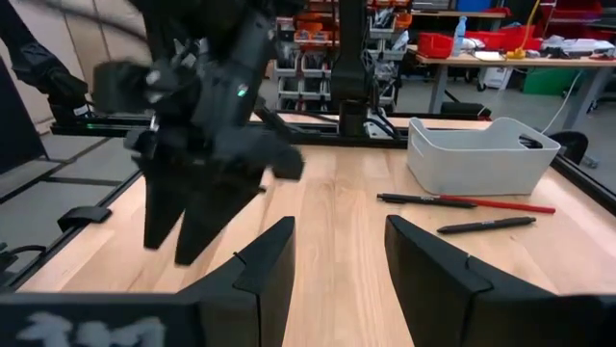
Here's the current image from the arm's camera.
The white bin @ (x=465, y=162) right of the gripper? Answer: Yes.
How far must I push the gripper forward so the fingertips line up with the white bin @ (x=465, y=162)? Answer: 0.326 m.
Work out how far the gripper fingertips are from the red pencil @ (x=484, y=202). Answer: 0.425 m.
Along the gripper's forward direction, how far do the fingertips have left to the black pen @ (x=523, y=221)? Answer: 0.273 m.
is the gripper right of the black pen @ (x=523, y=221) Answer: No.
